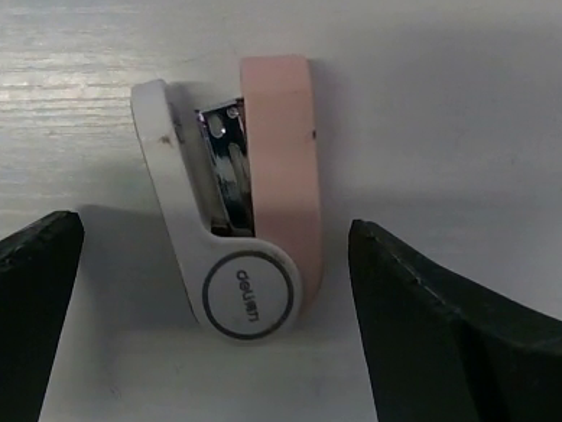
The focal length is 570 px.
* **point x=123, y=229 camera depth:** 15.2cm
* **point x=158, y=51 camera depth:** 14.4cm
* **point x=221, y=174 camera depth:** 13.1cm
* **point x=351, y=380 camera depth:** 16.6cm
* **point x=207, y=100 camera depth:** 14.8cm
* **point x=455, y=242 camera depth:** 16.1cm
